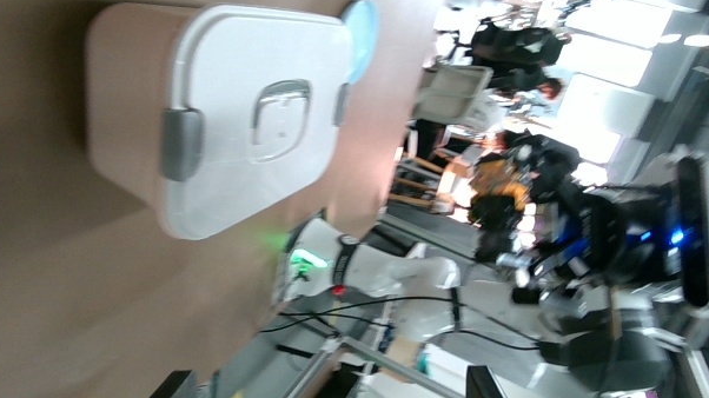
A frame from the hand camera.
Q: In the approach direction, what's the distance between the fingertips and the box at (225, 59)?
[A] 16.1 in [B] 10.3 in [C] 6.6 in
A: B
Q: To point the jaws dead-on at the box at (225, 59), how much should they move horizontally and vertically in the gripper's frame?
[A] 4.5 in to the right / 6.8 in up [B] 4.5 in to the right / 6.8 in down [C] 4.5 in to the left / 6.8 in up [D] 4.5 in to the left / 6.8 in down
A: C
